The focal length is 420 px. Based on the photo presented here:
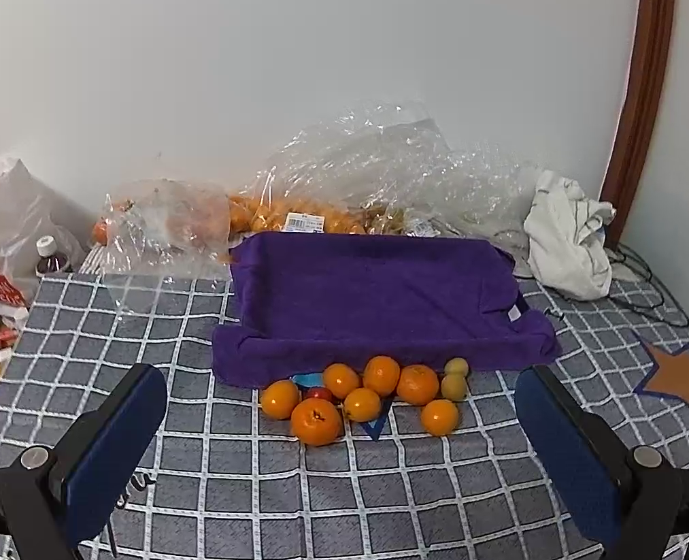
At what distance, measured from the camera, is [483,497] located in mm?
307

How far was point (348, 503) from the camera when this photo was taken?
297 mm

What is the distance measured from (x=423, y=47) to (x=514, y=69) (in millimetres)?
171

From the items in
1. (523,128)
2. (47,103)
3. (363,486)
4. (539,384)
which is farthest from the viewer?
(523,128)

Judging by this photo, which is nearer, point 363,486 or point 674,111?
point 363,486

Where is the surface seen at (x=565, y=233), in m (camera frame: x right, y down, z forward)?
(0.320, -0.062, 0.544)

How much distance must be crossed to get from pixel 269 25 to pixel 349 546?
0.639 m

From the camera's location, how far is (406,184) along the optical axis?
2.103 feet

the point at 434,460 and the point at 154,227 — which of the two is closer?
the point at 434,460

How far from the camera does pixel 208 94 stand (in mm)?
574

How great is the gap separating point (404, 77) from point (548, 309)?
0.410m

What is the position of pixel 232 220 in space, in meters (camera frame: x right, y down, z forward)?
(-0.170, -0.089, 0.614)

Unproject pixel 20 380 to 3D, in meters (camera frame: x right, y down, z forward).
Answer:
(-0.341, 0.114, 0.337)

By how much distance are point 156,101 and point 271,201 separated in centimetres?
24.9

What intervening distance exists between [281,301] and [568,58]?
2.127 ft

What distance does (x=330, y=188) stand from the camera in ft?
2.085

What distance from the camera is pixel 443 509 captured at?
0.300 meters

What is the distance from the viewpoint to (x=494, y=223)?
66.5 centimetres

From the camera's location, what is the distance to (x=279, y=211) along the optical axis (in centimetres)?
61.2

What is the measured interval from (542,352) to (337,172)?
1.305 feet

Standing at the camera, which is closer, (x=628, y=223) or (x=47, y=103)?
(x=47, y=103)

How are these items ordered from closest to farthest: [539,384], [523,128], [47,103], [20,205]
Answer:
1. [539,384]
2. [20,205]
3. [47,103]
4. [523,128]

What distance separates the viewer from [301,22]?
1.745 ft
